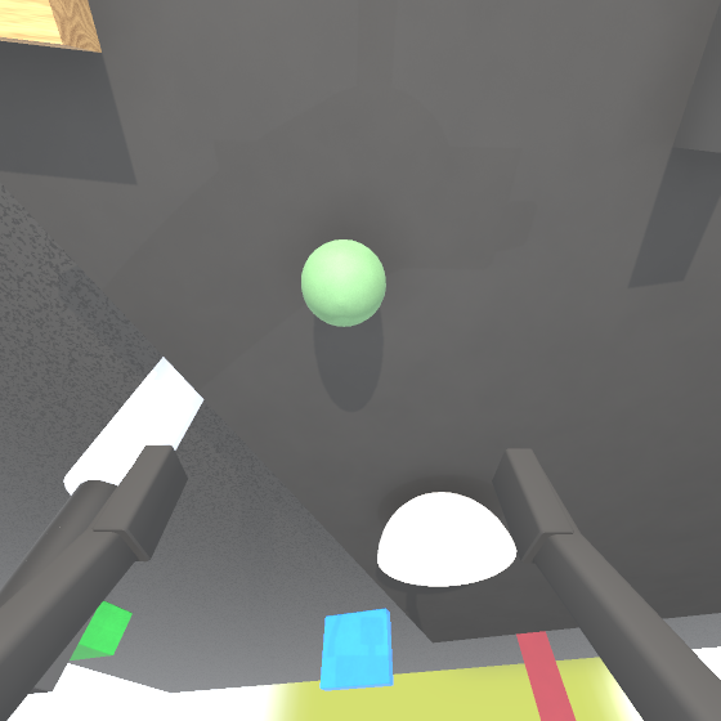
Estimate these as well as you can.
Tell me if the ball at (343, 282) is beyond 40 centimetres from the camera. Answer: No.
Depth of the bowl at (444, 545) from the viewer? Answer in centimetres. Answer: 45.9 centimetres.
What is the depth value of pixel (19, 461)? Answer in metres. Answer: 1.448 metres.
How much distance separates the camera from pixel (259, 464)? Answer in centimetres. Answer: 143.8 centimetres.
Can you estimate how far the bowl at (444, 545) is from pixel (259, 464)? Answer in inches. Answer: 44.8 inches.
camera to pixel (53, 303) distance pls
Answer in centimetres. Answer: 99.0 centimetres.
